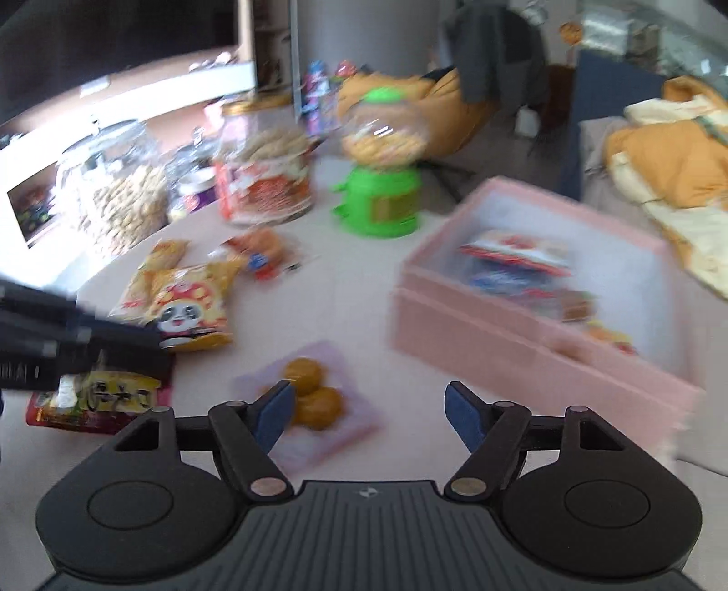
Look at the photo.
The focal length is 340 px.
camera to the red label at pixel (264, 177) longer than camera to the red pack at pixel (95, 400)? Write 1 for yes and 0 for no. 1
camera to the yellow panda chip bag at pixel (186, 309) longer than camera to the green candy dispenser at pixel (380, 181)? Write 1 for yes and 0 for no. 0
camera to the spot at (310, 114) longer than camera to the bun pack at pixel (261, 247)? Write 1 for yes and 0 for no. 1
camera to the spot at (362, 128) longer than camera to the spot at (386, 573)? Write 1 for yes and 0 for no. 1
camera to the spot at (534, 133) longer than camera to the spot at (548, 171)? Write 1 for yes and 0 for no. 1
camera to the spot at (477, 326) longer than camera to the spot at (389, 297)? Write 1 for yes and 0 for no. 0
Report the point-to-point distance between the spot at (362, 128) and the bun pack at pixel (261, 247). About 0.147 m.
